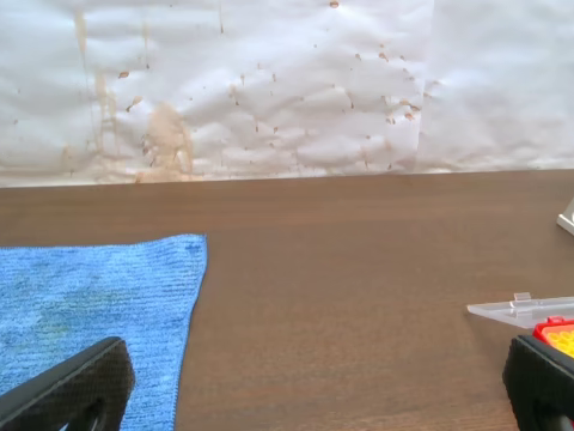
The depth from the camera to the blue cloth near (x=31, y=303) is 13.8 inches.
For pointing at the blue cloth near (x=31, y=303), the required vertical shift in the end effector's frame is down.
